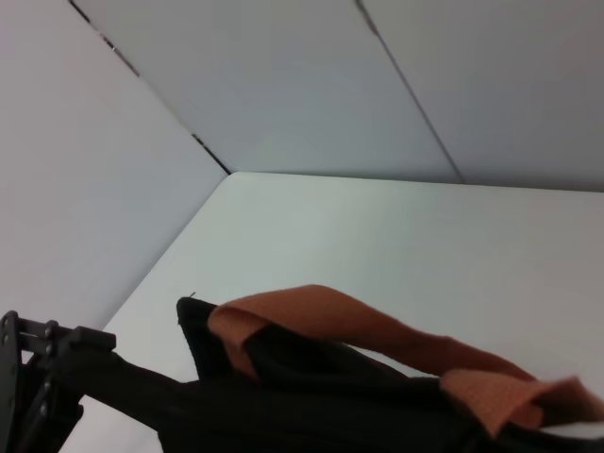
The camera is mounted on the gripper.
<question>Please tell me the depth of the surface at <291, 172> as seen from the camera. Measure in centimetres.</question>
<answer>Roughly 75.8 centimetres from the viewpoint.</answer>
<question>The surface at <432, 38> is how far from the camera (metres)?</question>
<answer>About 0.423 metres from the camera.</answer>
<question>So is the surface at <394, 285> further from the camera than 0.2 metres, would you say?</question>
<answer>Yep.</answer>
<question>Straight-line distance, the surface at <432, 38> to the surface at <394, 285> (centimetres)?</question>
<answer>roughly 21.6 centimetres</answer>
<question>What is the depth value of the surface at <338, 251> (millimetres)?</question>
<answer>598 millimetres from the camera.</answer>
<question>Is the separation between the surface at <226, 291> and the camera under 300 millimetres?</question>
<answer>Nope.</answer>
